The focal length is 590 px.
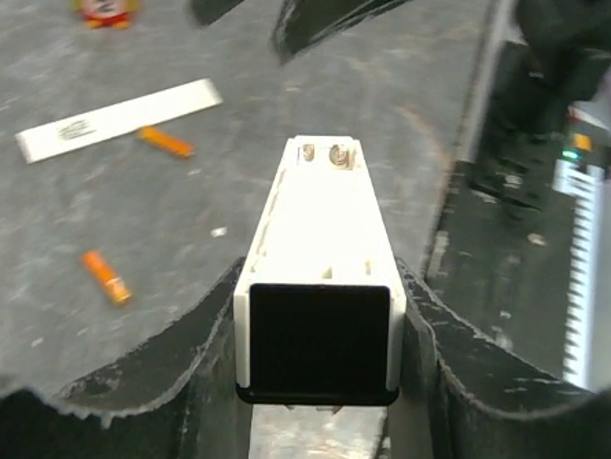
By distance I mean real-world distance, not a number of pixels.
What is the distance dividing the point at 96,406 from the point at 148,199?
385mm

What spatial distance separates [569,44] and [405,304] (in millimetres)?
391

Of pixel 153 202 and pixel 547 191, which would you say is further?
pixel 547 191

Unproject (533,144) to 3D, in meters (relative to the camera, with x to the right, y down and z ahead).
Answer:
(0.206, -0.076, 0.522)

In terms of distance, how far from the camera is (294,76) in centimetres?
52.4

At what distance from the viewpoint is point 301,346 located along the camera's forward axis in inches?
4.08

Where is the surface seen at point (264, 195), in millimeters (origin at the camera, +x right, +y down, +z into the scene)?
(-31, -26, 456)

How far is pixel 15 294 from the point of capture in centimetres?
38.6

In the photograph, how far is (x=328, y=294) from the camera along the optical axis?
10.2 centimetres

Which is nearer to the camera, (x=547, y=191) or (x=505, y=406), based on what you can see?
(x=505, y=406)

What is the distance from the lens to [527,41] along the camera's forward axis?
45.2 cm

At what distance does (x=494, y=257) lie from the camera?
46.2cm

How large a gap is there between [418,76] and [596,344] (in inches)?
11.08

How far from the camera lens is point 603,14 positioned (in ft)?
1.318

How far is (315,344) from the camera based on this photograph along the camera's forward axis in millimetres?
103

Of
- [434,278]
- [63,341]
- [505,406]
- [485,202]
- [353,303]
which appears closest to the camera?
[505,406]

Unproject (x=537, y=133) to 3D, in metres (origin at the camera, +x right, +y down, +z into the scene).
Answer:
(0.207, -0.085, 0.516)

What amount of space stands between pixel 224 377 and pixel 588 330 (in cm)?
41.9

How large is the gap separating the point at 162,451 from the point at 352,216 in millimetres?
83

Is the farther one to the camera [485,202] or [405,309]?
[485,202]

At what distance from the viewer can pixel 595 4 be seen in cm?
40.9

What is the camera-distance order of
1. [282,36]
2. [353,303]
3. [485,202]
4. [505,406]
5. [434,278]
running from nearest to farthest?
[505,406], [353,303], [282,36], [434,278], [485,202]

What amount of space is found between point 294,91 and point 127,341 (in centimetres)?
25.5
